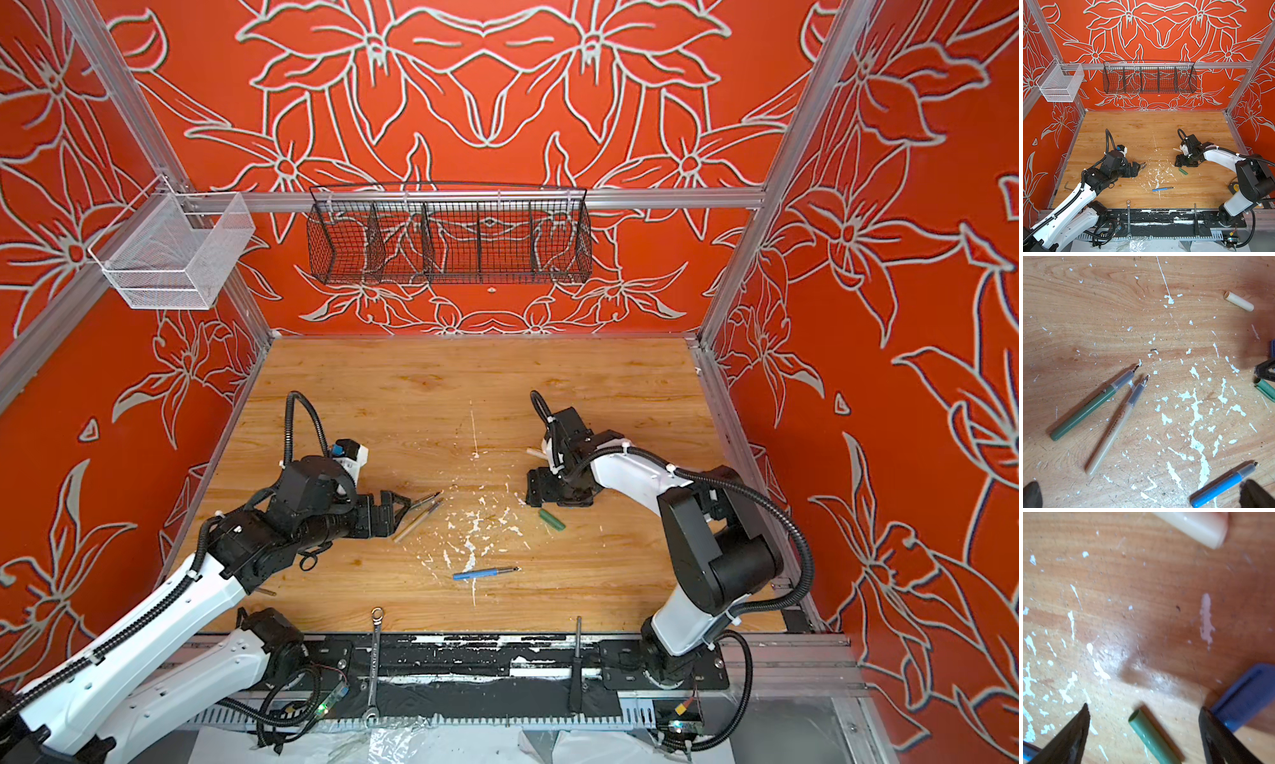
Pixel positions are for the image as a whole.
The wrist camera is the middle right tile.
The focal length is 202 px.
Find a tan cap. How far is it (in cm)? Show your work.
Pixel: (1239, 301)
Edge pixels: (1223, 293), (1253, 309)
Size in pixels = √((1253 − 1223)² + (309 − 293)²) = 34 px
True size ≈ 6.0 cm
Depth = focal length × true size / size in pixels = 202 × 6.0 / 34 = 35.6 cm
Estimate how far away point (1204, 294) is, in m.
0.330
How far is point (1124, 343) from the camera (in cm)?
26.0
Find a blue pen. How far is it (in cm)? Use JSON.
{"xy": [1219, 487], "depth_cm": 25.8}
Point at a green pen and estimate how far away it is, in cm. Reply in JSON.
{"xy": [1088, 406], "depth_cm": 21.9}
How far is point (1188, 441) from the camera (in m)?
0.267
